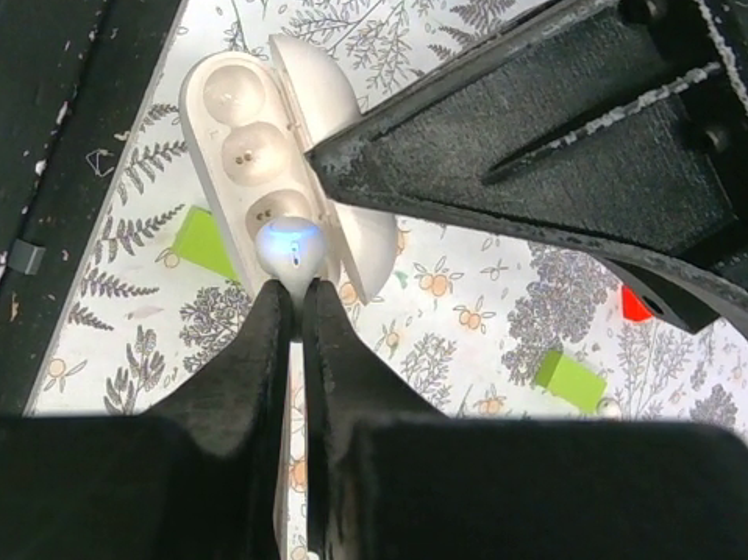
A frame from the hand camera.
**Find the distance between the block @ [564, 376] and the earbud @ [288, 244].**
About 356 millimeters

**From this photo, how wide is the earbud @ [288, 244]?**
About 14 millimeters

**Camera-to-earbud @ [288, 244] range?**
About 142 millimeters

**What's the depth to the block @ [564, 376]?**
About 436 millimeters

